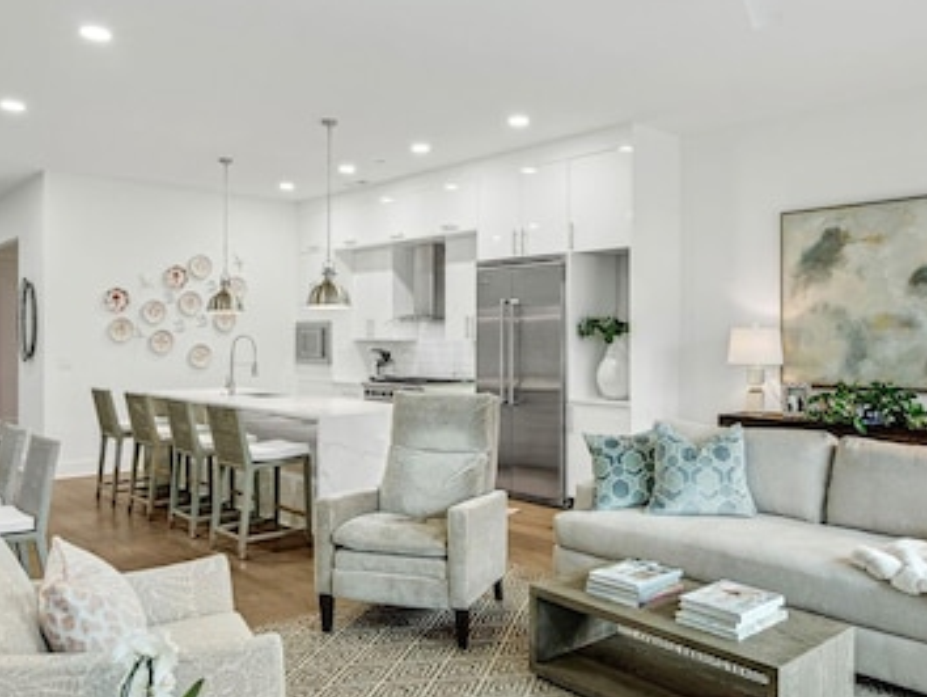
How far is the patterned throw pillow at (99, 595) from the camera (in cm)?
190.5
